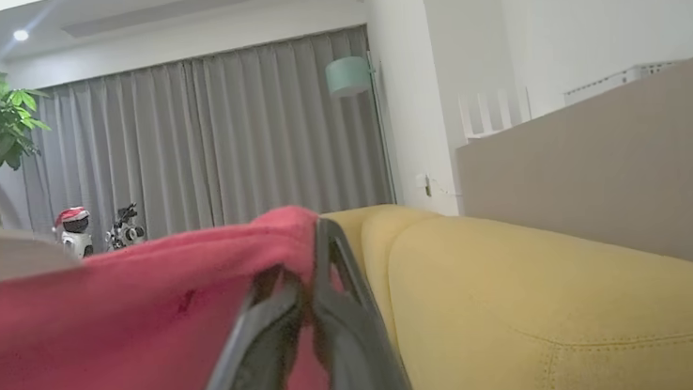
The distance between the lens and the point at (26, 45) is 3.46 meters.
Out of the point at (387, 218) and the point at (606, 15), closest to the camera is the point at (606, 15).
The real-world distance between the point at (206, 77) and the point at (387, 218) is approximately 2.42 meters.
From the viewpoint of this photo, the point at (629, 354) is 0.38 meters away.
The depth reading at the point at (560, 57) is 1.39 meters.
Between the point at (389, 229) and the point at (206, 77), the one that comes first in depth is the point at (389, 229).
